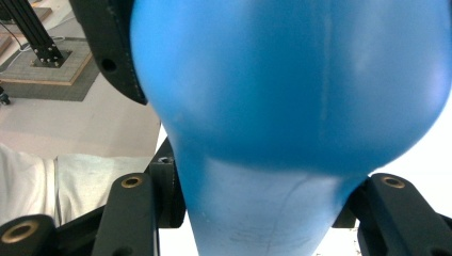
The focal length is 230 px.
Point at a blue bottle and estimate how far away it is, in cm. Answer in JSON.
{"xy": [288, 107], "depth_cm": 4.1}
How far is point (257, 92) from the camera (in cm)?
4.0
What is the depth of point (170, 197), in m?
0.076
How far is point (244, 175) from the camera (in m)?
0.050
